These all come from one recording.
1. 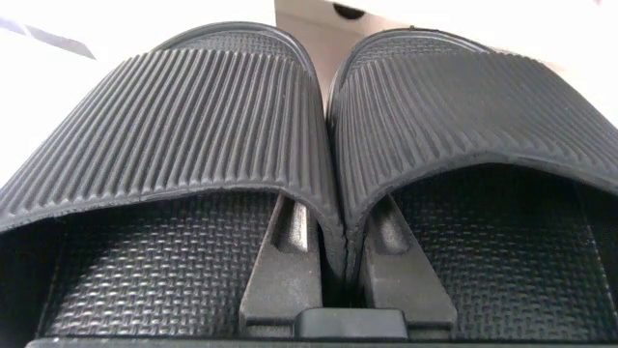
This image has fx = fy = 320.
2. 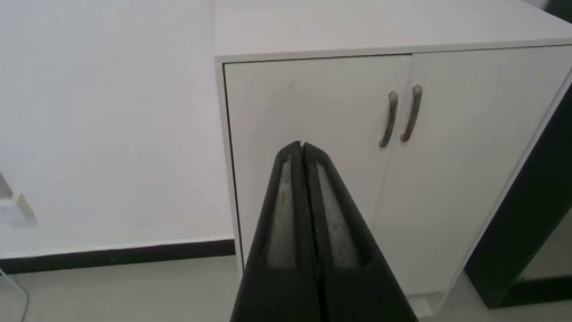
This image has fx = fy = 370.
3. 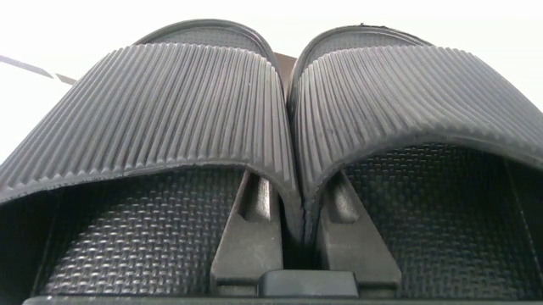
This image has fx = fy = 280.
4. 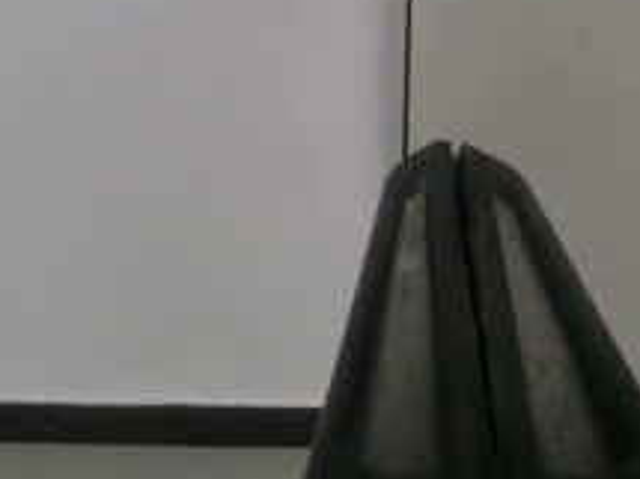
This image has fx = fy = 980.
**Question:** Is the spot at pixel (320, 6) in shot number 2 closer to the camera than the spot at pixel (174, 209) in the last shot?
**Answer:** Yes.

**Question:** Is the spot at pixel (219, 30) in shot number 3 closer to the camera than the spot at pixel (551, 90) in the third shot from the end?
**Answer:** Yes.

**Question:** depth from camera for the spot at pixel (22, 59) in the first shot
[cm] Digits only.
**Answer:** 111.8

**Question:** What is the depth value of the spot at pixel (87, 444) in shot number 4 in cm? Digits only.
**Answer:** 133.6

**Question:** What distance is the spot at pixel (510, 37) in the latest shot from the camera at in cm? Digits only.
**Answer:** 52.2

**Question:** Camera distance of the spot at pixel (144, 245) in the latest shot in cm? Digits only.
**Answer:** 109.2

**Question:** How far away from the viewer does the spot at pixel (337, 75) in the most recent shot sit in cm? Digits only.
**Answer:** 92.9

